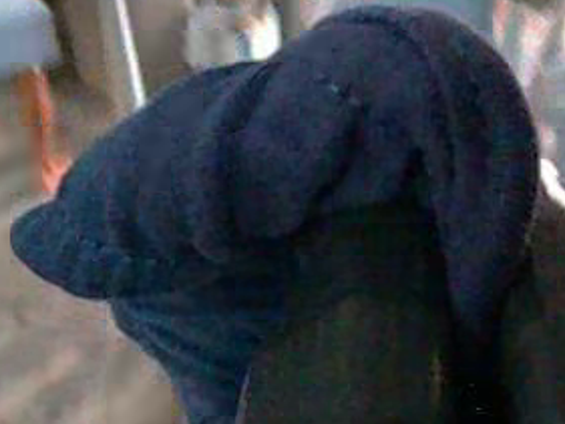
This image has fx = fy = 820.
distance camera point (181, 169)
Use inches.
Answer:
Around 3.5 inches.
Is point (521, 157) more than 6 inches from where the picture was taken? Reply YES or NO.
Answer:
NO
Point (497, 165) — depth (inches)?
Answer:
About 2.7 inches from the camera.
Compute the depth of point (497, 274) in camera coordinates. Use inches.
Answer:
Around 2.7 inches.
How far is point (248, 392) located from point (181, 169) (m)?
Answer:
0.031 meters
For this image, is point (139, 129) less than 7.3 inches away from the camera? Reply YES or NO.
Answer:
YES
